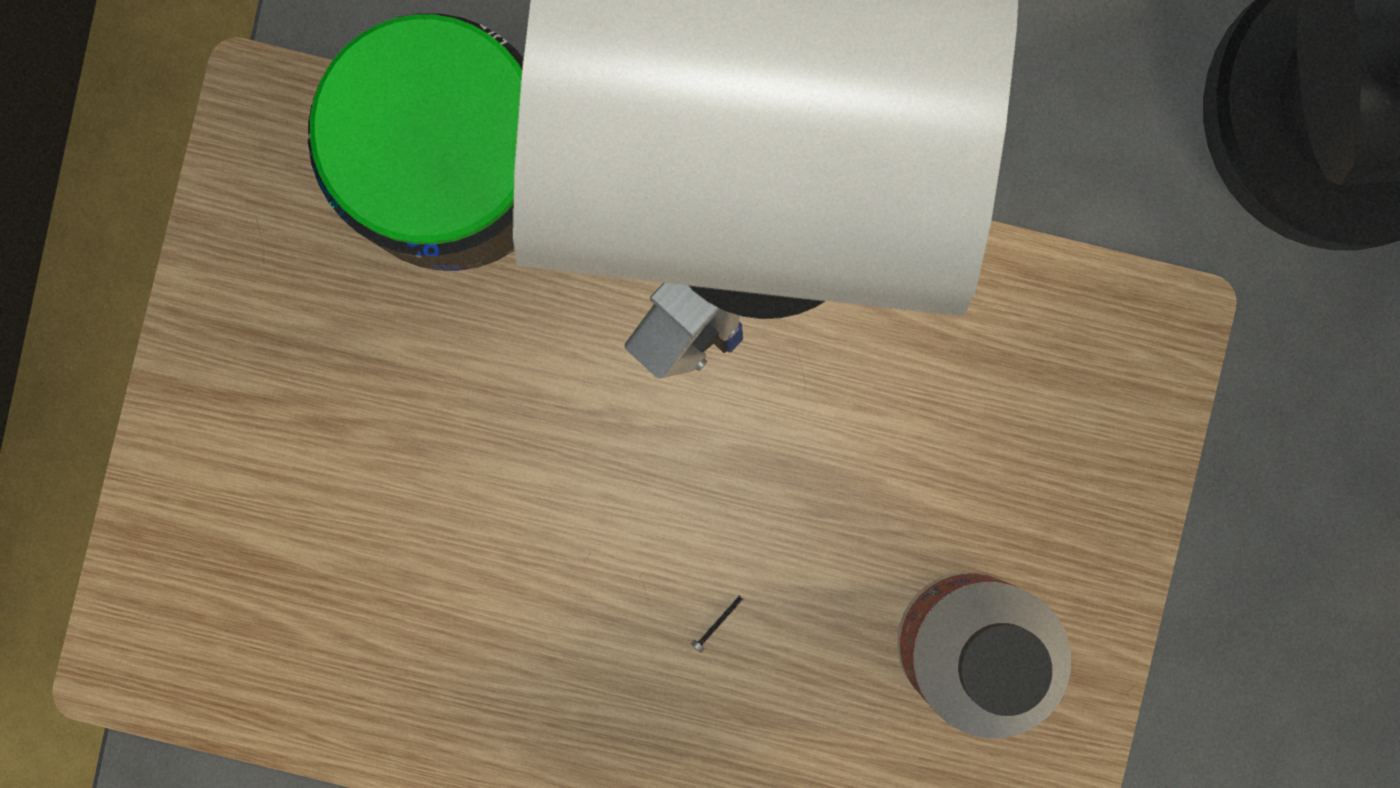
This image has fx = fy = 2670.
Query: Could you estimate how far the bottle near (984,654) is from the camera?
Result: 88.2 cm
Query: How wide do my fingers need to spread to hold the bottle near (984,654)?
Result: 5.2 cm
Query: Estimate, in the real 3D scene, the distance from the jar near (422,139) to the bottle near (984,654).
Result: 25.7 cm
